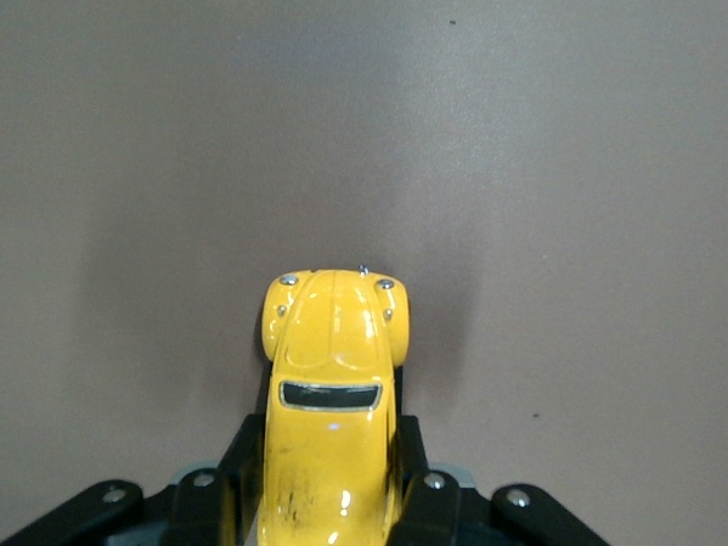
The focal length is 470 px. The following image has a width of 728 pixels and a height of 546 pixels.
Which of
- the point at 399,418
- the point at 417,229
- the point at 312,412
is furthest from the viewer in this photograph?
the point at 417,229

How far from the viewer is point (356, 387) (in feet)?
0.43

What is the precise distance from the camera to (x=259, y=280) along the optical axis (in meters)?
0.17

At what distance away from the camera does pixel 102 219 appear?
166 millimetres

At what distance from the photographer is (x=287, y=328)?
140 mm

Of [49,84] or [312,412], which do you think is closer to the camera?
[312,412]

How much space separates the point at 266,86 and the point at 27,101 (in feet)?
0.28

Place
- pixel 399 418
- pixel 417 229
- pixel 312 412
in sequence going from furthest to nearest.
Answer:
1. pixel 417 229
2. pixel 399 418
3. pixel 312 412

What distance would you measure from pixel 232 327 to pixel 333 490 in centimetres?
6.9

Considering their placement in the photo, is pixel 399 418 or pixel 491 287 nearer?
pixel 399 418

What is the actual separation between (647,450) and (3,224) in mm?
247

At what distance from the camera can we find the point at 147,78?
17.0 centimetres

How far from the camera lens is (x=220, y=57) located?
0.563ft

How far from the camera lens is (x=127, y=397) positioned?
163mm

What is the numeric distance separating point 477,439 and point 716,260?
115mm

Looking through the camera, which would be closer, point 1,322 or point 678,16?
point 1,322

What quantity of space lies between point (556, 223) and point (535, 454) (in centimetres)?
8.6

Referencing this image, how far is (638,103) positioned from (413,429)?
151mm

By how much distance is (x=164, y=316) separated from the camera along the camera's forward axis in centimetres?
16.5

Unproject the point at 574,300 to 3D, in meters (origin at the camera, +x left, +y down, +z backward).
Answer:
(-0.079, 0.010, -0.175)

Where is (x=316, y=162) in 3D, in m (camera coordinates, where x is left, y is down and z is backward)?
(0.017, -0.040, -0.172)

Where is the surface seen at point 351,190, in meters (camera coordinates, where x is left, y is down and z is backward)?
(0.004, -0.030, -0.172)

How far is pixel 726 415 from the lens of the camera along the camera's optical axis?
6.93 inches
